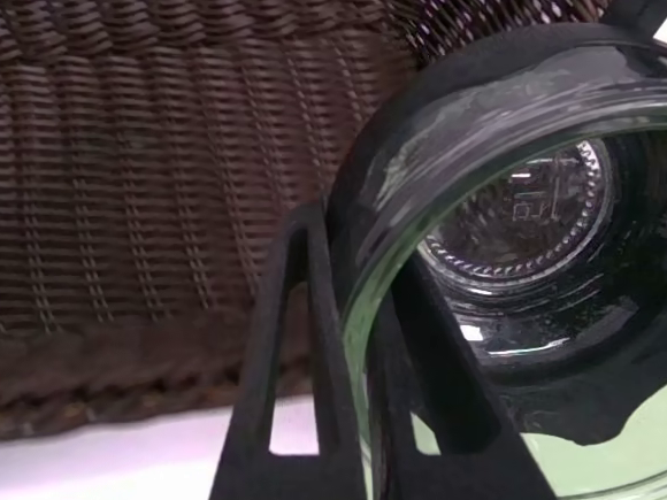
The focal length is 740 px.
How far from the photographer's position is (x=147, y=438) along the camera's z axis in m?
0.295

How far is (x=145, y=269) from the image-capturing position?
11.92 inches

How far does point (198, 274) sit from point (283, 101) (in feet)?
0.293

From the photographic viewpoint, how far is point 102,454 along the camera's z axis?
29.1 centimetres

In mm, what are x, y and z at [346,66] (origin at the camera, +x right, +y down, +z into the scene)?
(5, -85, 345)

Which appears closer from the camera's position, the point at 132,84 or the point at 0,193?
the point at 0,193

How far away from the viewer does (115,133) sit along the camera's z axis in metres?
0.319

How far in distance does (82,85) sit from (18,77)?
0.091 ft

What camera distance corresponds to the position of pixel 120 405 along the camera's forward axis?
0.203 meters

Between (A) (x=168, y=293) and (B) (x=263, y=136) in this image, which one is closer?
(A) (x=168, y=293)

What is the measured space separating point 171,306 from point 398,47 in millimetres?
161

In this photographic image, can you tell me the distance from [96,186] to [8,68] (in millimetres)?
69

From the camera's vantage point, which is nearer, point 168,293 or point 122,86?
point 168,293

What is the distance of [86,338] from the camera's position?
282mm

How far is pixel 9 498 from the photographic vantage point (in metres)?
0.280

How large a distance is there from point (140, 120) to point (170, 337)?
10.4cm

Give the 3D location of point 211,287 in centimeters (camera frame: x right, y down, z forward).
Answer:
(-5.1, 1.6, 30.5)

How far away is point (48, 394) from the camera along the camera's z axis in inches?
7.82

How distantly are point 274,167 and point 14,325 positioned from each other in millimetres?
127

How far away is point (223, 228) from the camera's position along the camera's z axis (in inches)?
12.35

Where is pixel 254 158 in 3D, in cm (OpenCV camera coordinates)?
(-3.5, -4.0, 32.6)
